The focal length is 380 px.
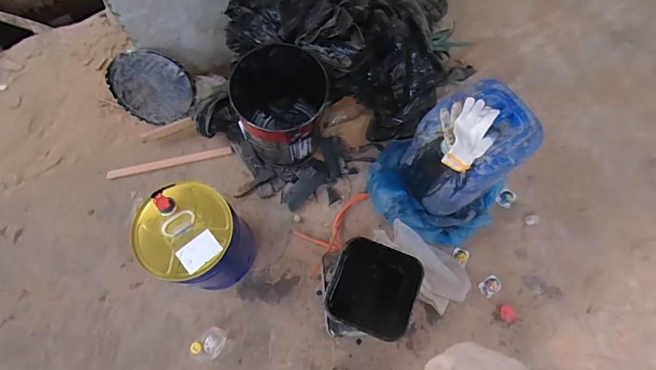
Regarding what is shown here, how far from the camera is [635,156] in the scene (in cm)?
141.8

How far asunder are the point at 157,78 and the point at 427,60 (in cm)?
94.2

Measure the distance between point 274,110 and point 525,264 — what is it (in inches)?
40.96

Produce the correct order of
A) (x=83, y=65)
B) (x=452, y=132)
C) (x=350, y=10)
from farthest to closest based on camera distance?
(x=83, y=65), (x=350, y=10), (x=452, y=132)

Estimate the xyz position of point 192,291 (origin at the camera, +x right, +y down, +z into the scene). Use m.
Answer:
(-0.443, 0.348, 1.229)

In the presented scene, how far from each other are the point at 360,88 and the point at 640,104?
1.097 m

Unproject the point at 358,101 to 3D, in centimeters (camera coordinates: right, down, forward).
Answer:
(11.1, -30.7, 139.0)

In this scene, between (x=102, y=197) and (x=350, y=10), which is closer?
(x=350, y=10)

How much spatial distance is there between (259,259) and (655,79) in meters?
1.673

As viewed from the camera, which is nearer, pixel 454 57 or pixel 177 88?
pixel 177 88

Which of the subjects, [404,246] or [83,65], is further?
[83,65]

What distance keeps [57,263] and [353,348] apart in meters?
1.009

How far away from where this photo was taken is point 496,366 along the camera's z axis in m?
0.318

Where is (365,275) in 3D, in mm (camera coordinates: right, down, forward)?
(101, 240, 999)

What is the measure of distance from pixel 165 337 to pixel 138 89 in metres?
0.867

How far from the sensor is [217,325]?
3.903ft

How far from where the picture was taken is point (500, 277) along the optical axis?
126.3 centimetres

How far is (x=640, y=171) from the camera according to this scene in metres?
1.408

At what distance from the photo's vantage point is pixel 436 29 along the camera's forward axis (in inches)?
57.21

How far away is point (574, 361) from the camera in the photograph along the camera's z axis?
3.924 ft

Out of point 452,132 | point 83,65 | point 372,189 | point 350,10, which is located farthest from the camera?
point 83,65

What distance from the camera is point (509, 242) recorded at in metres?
1.302

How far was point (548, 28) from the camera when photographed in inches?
67.26
